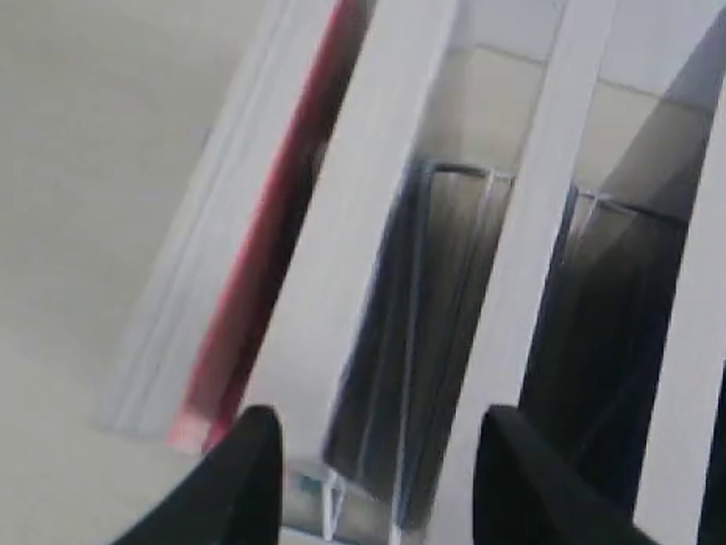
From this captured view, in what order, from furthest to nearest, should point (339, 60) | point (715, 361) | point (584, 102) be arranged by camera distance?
point (339, 60) → point (584, 102) → point (715, 361)

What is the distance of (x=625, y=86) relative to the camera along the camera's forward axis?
39.9cm

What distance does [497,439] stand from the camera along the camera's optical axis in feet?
0.342

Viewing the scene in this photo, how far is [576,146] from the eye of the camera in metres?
0.167

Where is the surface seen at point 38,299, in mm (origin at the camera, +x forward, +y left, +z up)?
(395, 163, -13)

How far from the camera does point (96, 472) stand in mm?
361

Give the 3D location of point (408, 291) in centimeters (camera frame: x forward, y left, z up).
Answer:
(21.9, -1.3, -0.5)

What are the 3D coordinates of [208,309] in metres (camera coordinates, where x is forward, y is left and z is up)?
(0.162, 0.032, -0.008)

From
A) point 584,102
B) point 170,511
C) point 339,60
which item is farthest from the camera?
point 339,60

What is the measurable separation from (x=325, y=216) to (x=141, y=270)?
25.1 centimetres

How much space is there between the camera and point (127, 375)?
0.157 metres

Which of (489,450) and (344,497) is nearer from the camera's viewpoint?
(489,450)

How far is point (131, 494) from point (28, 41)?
26.8cm

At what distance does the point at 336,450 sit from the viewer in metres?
0.168

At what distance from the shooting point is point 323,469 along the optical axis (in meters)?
0.165

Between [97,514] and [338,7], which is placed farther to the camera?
[97,514]

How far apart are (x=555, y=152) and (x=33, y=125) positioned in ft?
1.152

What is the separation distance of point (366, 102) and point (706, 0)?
22.1cm

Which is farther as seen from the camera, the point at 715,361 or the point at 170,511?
the point at 715,361

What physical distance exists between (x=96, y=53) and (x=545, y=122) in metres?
0.349

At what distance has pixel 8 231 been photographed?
0.411 metres

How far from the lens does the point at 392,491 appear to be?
11.74 inches

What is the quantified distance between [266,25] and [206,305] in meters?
0.073
